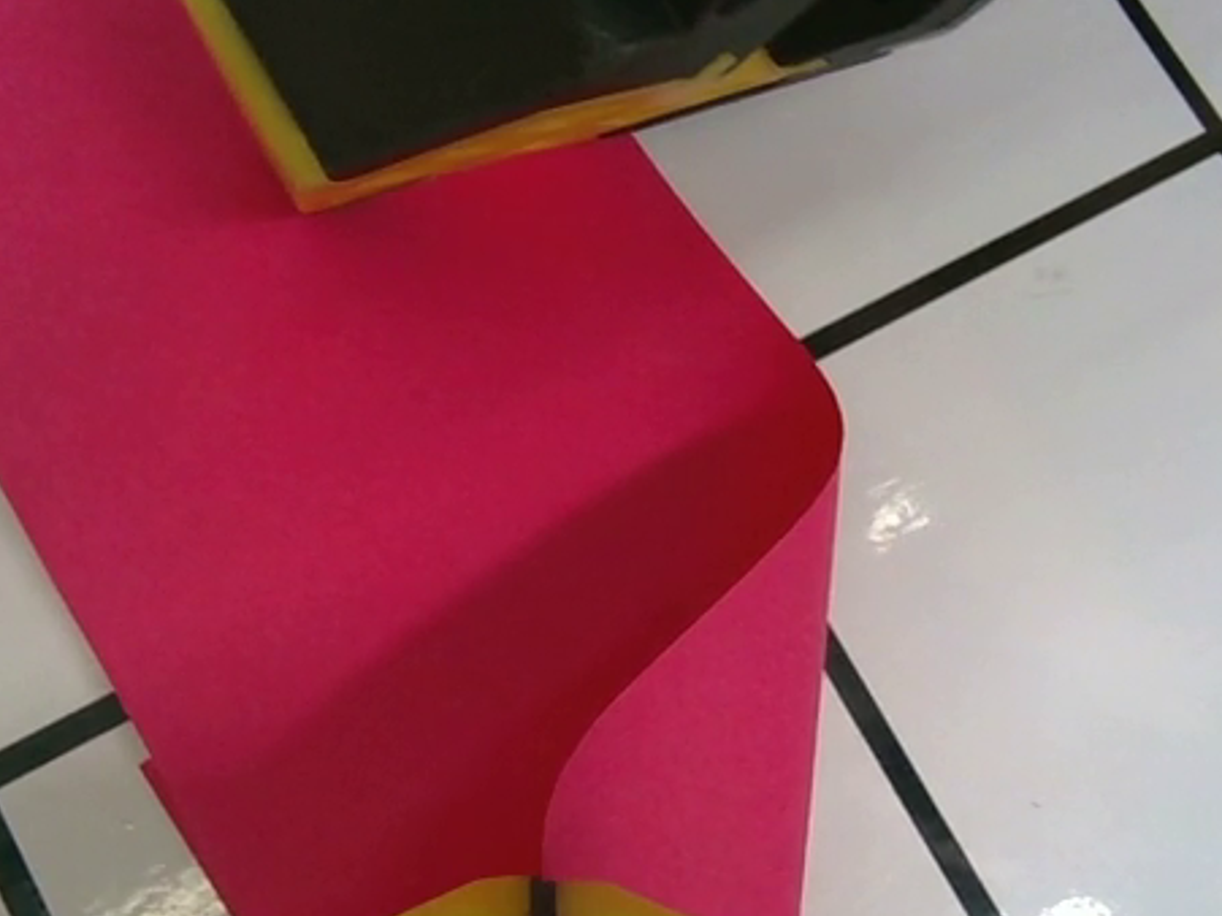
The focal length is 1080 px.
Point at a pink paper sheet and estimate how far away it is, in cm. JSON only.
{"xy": [421, 497], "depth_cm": 13.6}
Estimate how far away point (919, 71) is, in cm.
16.0
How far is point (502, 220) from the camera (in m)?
0.14
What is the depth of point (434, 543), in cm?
13.5
